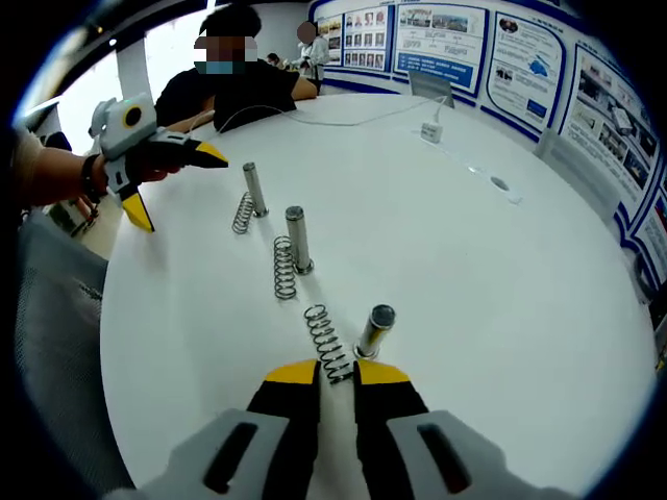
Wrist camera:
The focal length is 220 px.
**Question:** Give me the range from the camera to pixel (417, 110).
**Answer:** 56.3cm

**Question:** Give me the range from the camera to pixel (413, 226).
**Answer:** 20.7cm

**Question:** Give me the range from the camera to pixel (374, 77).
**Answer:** 220.9cm

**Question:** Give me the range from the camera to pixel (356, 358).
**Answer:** 13.0cm

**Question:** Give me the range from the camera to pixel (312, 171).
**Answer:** 27.0cm

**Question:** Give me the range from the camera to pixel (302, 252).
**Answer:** 15.5cm

